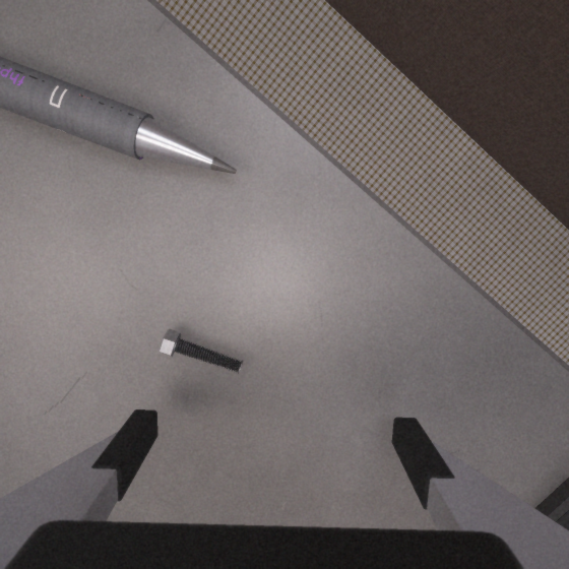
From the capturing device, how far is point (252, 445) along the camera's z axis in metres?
0.137

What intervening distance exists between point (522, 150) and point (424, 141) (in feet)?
0.575

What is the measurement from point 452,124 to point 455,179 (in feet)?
0.350

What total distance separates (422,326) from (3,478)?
0.158m

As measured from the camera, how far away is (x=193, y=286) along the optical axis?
0.417ft

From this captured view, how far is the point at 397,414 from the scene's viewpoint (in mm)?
135

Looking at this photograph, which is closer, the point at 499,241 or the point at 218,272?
the point at 218,272

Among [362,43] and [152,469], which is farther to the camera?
[362,43]

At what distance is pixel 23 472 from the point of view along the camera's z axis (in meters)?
0.140

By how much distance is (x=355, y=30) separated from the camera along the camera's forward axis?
739 millimetres

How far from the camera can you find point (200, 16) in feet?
2.412

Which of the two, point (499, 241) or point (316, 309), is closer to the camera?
point (316, 309)

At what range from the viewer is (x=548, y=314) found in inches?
32.97

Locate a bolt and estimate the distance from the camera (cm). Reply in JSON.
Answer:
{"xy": [195, 351], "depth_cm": 12.5}

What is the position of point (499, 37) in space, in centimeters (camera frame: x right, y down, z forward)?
(28.0, -32.2, 50.4)

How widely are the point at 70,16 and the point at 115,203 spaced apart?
0.054 meters

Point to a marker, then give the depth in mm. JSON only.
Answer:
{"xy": [97, 118], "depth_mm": 105}

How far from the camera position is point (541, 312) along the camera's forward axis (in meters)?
0.837

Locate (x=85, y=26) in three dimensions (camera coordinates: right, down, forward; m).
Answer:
(-0.058, -0.075, 0.113)
